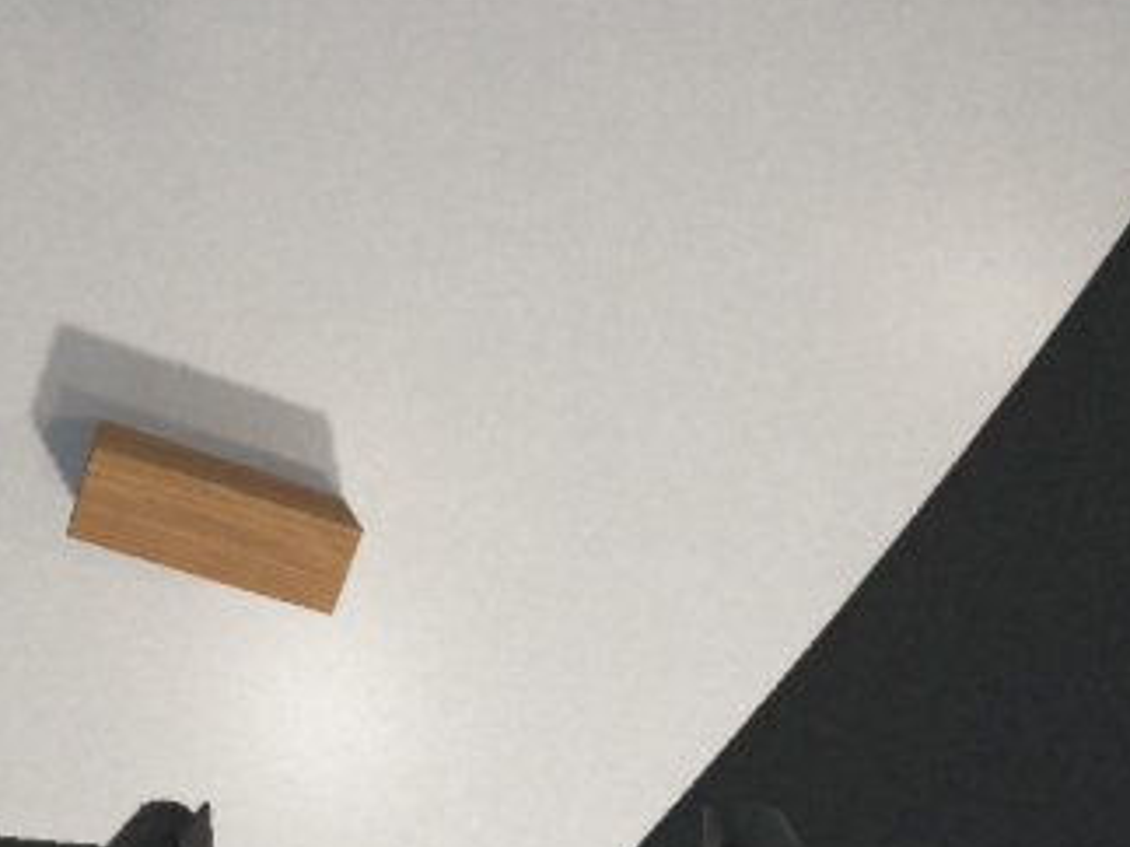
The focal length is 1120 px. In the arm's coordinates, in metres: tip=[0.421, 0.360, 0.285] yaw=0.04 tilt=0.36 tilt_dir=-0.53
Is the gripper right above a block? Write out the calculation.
Block: at (215, 519)
Going straight down, the gripper lands at: (263, 431)
Error right in the picture ≈ -0.023 m
Error up in the picture ≈ -0.020 m
Picture right, in the arm's axes = (cos(yaw), sin(yaw)) = (cos(0.04), sin(0.04)) = (0.999, 0.040)
Picture up, in the arm's axes = (-sin(yaw), cos(yaw)) = (-0.040, 0.999)
Move = error right × picture right + error up × picture up = -0.023 × (0.999, 0.040) + (-0.020) × (-0.040, 0.999) = (-0.022, -0.021) m
Goal = tip + move = (0.421, 0.360) + (-0.022, -0.021) = (0.399, 0.339) m
Distance to move = √((-0.022)² + (-0.021)²) = 0.030 m
Lined up (within 0.02 m)? 0.030 ≥ 0.02, so no
